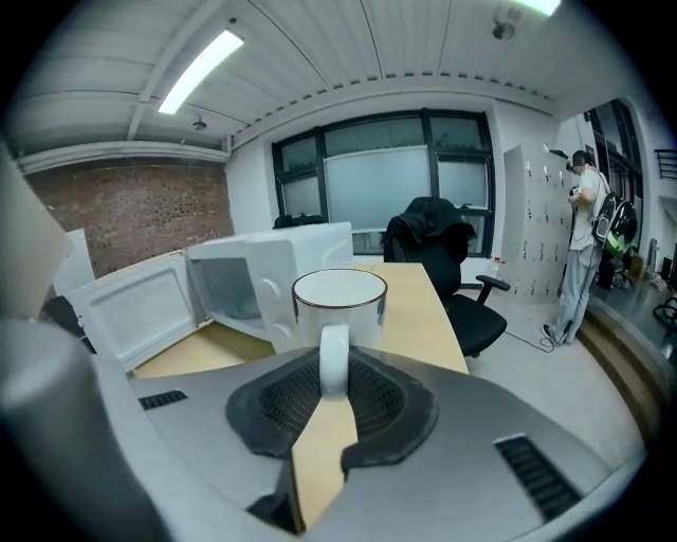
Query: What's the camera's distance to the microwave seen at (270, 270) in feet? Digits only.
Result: 0.7
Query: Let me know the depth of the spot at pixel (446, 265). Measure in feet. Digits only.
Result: 3.2
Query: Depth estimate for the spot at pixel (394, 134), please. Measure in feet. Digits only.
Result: 6.7
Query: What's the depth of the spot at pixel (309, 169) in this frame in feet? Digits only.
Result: 8.5
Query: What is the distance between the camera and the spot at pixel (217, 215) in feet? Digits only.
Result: 9.3
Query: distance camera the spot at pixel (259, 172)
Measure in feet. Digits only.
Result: 8.5
